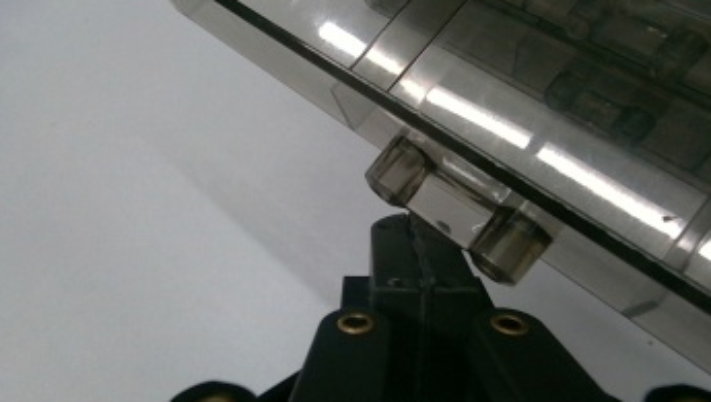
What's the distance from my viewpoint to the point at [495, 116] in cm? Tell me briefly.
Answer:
Approximately 17.8 centimeters.
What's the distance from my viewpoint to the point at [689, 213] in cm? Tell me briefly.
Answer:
Approximately 14.6 centimeters.
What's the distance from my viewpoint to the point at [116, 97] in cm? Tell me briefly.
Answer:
Approximately 23.5 centimeters.
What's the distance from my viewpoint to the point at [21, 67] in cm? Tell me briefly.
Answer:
Approximately 26.4 centimeters.
